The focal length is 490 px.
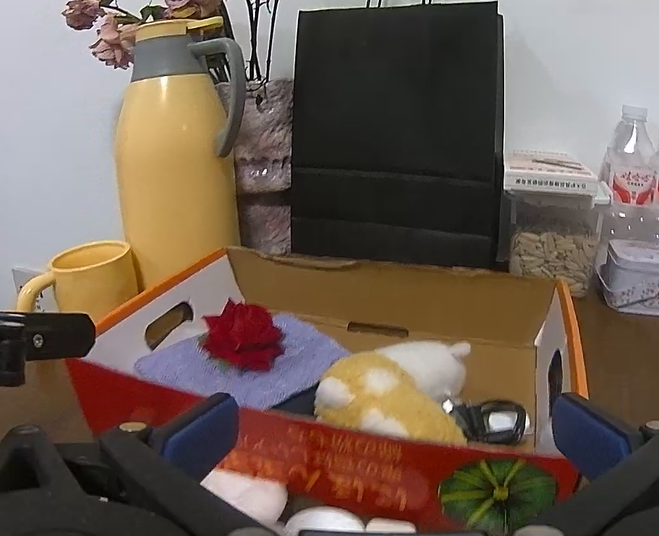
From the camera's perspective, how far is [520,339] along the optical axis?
41.6 centimetres

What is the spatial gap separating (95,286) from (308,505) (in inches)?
12.68

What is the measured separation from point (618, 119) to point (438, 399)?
45.5 cm

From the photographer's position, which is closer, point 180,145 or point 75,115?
point 180,145

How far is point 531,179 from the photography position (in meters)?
0.45

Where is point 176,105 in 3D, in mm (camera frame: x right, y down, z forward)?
(-166, -171, 487)

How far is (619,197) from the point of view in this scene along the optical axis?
51.1 centimetres

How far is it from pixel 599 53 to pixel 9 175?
1305 millimetres

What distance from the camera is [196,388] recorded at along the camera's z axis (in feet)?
1.02

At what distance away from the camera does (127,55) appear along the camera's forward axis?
54.5cm

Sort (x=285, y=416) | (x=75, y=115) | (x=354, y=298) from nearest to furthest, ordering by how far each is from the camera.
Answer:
(x=285, y=416), (x=354, y=298), (x=75, y=115)

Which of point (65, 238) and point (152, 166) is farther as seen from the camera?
point (65, 238)

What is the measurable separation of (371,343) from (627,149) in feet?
1.29

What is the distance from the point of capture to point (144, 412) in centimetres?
28.5

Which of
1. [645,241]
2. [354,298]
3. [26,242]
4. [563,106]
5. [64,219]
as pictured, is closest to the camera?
[354,298]

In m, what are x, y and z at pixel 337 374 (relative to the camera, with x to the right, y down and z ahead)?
(0.004, 0.064, 0.294)

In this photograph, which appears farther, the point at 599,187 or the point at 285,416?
the point at 599,187

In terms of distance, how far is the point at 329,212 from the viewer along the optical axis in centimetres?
61.4

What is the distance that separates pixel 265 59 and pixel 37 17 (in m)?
0.74

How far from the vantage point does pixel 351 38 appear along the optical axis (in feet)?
1.76

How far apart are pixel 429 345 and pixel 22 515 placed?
1.028 ft

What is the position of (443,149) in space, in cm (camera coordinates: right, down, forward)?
(12.5, -13.3, 52.7)

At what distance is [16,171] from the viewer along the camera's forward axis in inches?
41.60
